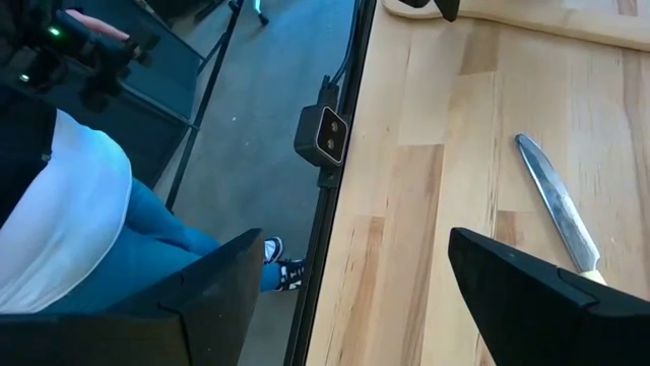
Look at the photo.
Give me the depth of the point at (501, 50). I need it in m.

~0.295 m

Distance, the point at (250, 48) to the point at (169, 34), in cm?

~56.0 cm

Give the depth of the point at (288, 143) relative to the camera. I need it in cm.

~159.0 cm

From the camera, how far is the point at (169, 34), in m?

~2.103 m

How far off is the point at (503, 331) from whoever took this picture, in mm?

~79 mm

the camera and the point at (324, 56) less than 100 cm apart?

no

